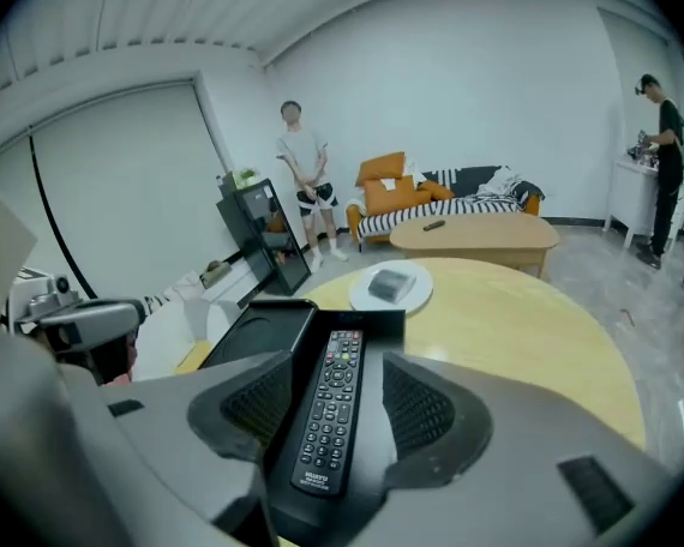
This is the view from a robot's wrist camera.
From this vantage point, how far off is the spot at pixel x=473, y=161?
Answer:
around 56.5 in
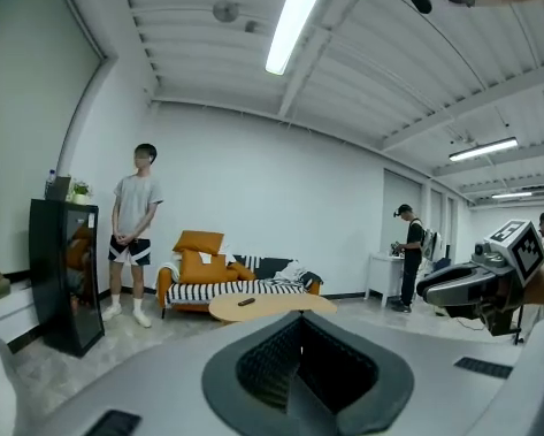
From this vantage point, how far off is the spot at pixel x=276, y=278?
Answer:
around 84.1 in
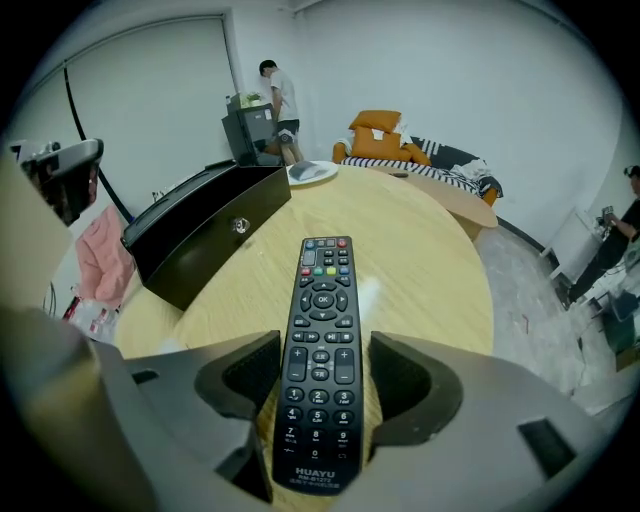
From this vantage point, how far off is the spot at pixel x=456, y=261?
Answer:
around 5.3 in
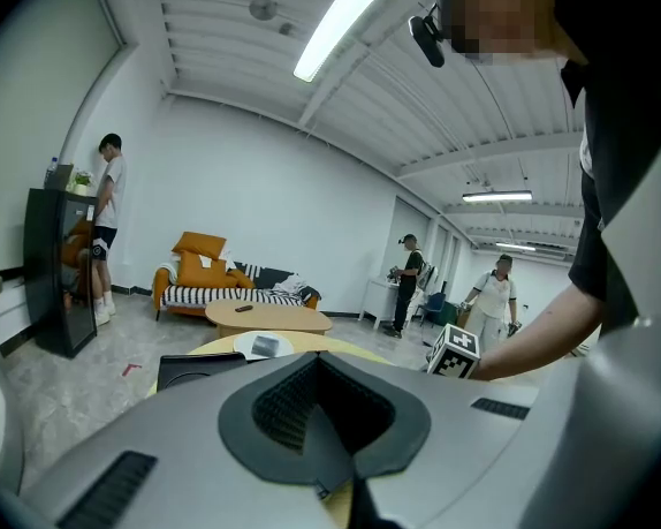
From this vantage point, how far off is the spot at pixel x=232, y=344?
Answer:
around 14.8 in
